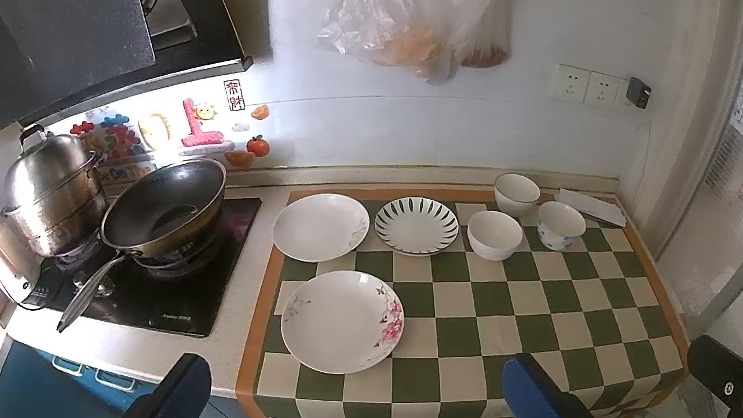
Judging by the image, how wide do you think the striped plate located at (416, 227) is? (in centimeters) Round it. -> It measures about 18 cm.
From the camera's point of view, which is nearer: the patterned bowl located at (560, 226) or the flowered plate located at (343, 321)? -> The flowered plate is in front.
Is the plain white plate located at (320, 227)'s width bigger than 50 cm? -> No.
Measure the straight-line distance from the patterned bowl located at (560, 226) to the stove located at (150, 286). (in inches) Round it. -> Around 37 in, point to point.
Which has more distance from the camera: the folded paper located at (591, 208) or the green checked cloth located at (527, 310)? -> The folded paper sits farther back.
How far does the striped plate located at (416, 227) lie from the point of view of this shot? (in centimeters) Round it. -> Close to 76 cm.
